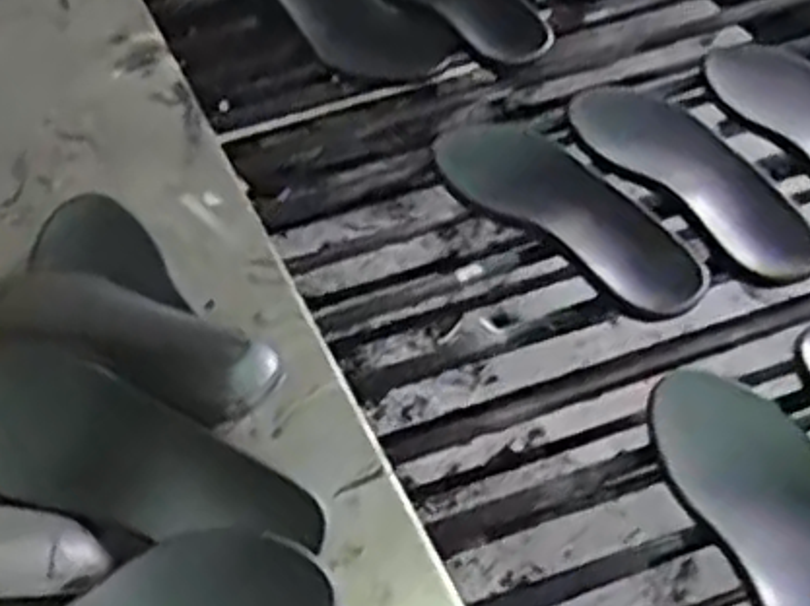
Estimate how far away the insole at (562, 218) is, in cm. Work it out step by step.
Edge pixels: (446, 133), (699, 300)
Physical size ≈ 22.9 cm
Size in the image = √((699 - 446)² + (300 - 133)²) = 303 px
Focal length ≈ 1110 px
Distance = focal length · physical size / size in the image = 1110 · 22.9 / 303 = 83.9 cm
